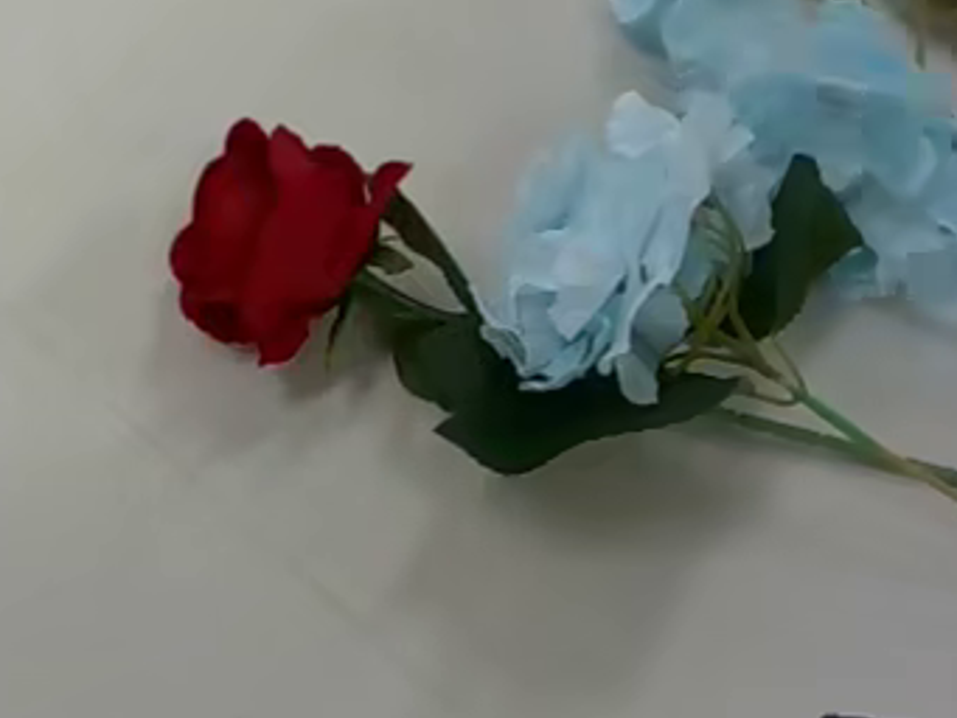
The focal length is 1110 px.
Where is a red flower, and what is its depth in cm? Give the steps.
Position in the image: (279, 236)
Edges: (230, 346), (316, 147)
Apparent size = √((316 - 230)² + (346 - 147)²) = 217 px
True size ≈ 7.8 cm
Distance = focal length · true size / apparent size = 1110 · 7.8 / 217 = 39.9 cm
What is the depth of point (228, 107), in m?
0.49
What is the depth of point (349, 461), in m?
0.38
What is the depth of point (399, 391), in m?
0.41
